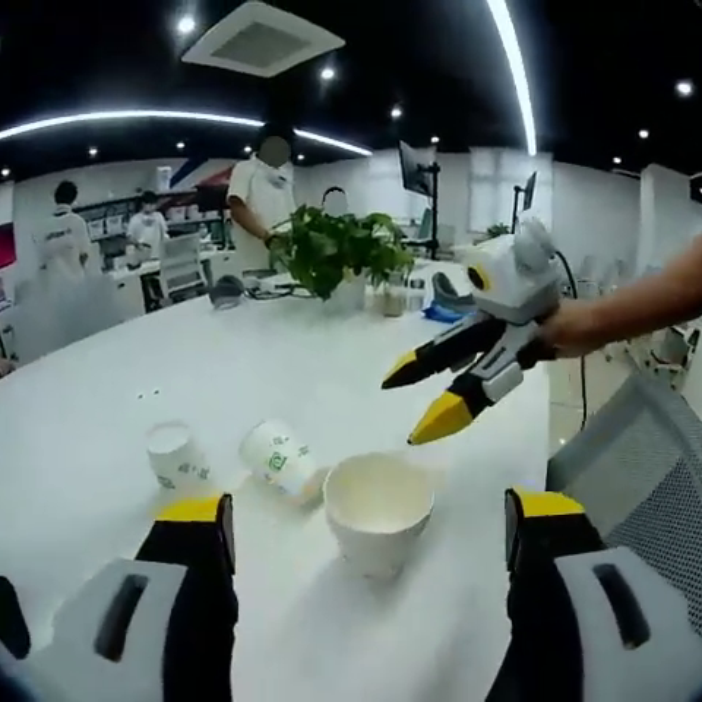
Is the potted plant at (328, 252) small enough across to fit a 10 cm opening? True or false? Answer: false
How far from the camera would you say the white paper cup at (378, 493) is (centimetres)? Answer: 20.0
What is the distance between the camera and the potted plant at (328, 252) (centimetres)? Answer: 73.2
